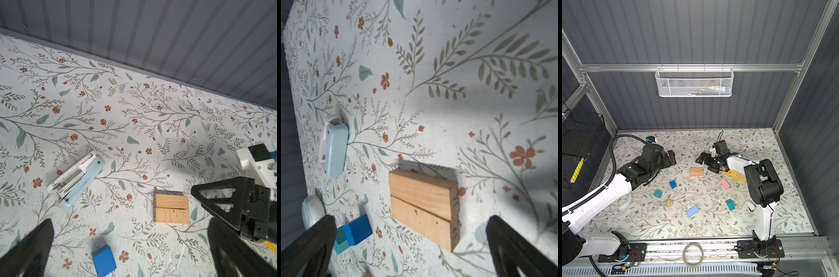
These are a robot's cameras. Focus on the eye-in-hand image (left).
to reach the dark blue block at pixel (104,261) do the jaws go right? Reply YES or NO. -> NO
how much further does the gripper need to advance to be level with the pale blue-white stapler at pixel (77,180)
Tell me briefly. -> 15.8 cm from the fingertips.
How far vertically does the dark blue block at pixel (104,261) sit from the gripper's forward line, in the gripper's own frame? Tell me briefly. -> It's 17.7 cm down.
